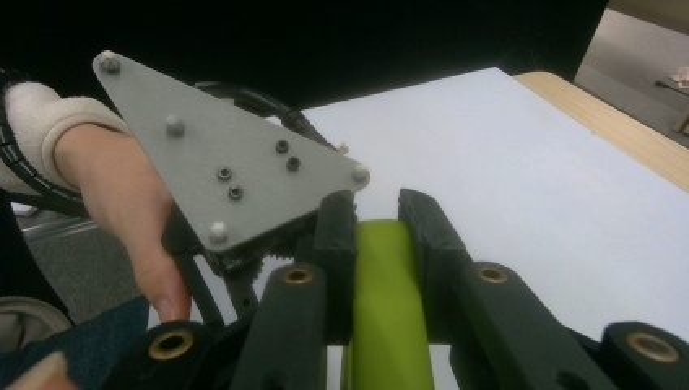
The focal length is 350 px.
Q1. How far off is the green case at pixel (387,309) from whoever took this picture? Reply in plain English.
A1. Seen from the camera, the green case at pixel (387,309) lies at a depth of 0.076 meters.

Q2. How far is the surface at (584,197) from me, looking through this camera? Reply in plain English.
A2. Relative to the camera, the surface at (584,197) sits at a depth of 0.344 meters.

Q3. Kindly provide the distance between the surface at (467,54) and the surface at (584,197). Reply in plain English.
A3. As the crow flies, the surface at (467,54) to the surface at (584,197) is 1.021 meters.

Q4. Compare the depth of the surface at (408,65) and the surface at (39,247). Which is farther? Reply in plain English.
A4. Comparing the surface at (39,247) and the surface at (408,65), the more distant object is the surface at (39,247).

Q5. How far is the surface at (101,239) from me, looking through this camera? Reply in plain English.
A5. The surface at (101,239) sits 1.298 meters from the camera.

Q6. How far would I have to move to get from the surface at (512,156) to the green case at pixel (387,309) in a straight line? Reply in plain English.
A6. The 3D distance between the surface at (512,156) and the green case at pixel (387,309) comes to 0.372 meters.

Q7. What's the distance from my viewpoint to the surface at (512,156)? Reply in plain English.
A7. From the viewpoint of this photo, the surface at (512,156) is 0.395 meters away.

